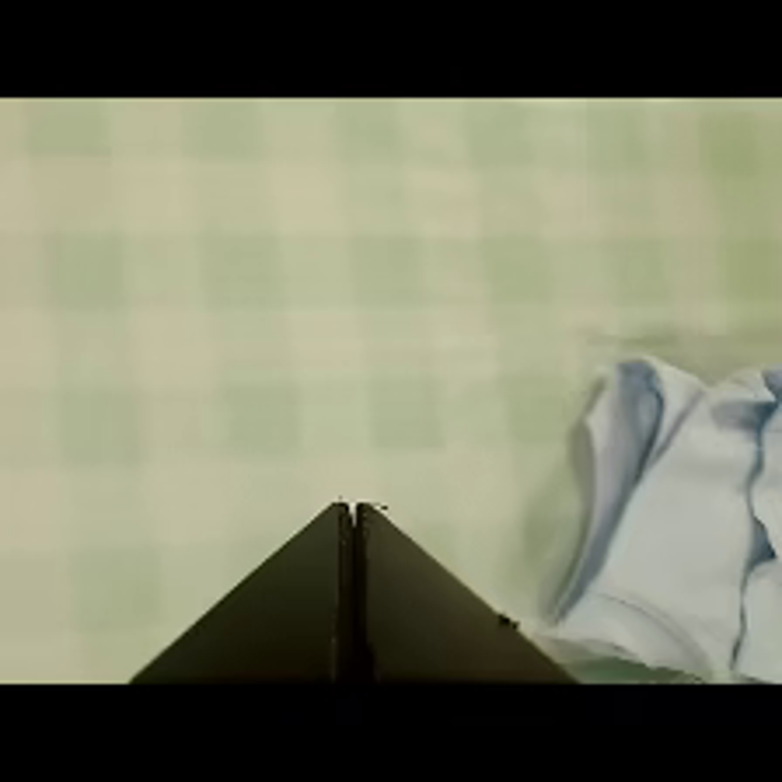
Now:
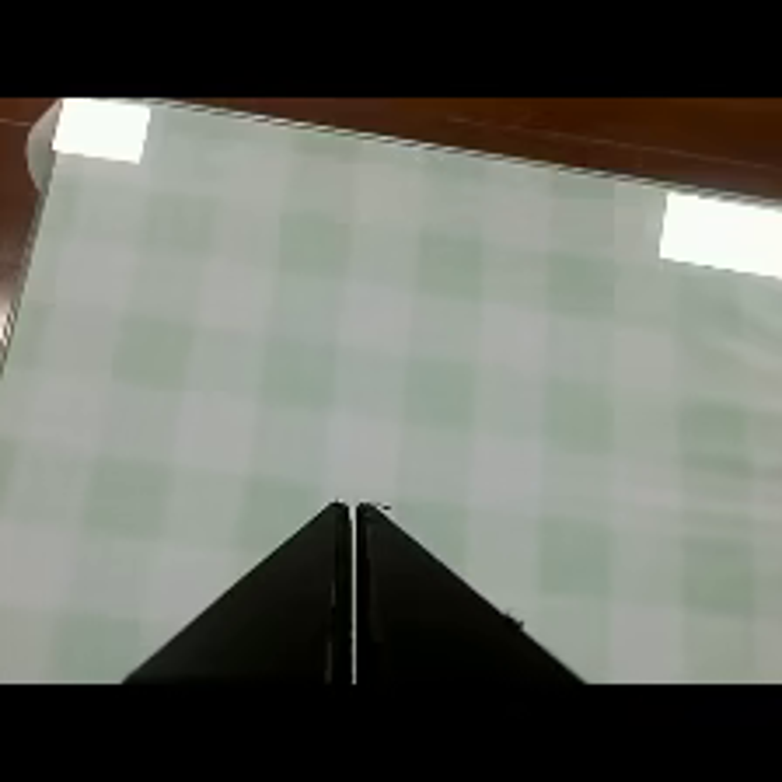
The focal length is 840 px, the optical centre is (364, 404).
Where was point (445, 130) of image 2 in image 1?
out of view
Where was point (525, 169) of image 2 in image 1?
out of view
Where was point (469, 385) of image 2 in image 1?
[132, 265]
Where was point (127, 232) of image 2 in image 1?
out of view
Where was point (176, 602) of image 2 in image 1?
out of view
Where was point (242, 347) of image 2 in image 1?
out of view
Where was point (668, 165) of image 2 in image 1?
out of view
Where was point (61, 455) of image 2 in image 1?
out of view
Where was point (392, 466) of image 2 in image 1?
[55, 367]
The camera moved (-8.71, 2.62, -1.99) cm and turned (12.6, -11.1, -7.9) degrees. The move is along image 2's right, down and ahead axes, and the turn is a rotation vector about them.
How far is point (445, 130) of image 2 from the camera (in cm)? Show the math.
Match in image 1: out of view, so can't triangulate
Estimated depth ≈ 52.1 cm
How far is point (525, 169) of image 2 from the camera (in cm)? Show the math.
Match in image 1: out of view, so can't triangulate
Estimated depth ≈ 51.7 cm
